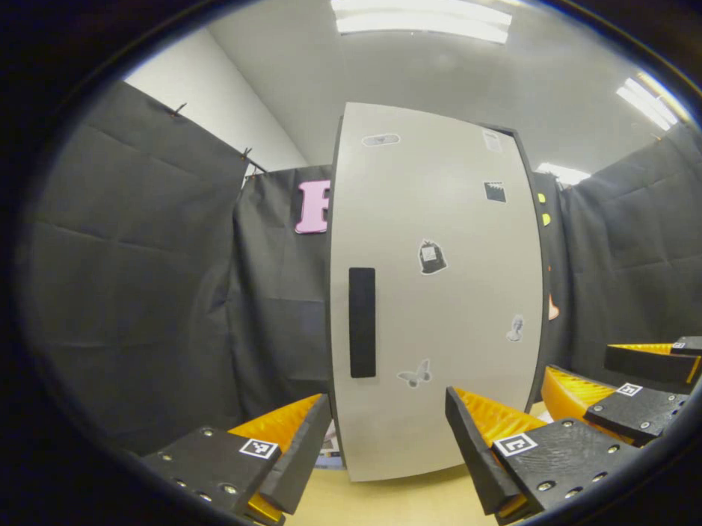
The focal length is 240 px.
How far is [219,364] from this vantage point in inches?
33.78

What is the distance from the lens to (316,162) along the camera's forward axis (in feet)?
9.634

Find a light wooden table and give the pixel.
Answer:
(387, 504)

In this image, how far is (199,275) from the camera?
89.6 centimetres

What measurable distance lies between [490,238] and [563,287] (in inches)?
34.33

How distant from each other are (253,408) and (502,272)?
3.930 ft

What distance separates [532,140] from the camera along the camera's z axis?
5.821 ft

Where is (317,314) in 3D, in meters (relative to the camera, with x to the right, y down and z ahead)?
(-0.143, 0.244, 0.970)

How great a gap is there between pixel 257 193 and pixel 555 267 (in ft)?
5.227

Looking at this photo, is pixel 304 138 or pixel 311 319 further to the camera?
pixel 304 138

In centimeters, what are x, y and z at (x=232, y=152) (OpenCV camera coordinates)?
(-68.5, -69.7, 108.8)

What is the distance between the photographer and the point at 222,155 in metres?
1.013

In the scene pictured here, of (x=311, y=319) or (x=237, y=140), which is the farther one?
(x=237, y=140)

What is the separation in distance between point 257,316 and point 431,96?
2.408m

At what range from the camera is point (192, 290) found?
84.4cm

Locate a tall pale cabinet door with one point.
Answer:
(439,295)

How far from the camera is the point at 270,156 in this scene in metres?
1.999

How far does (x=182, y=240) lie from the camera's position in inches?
31.93

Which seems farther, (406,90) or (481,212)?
(406,90)
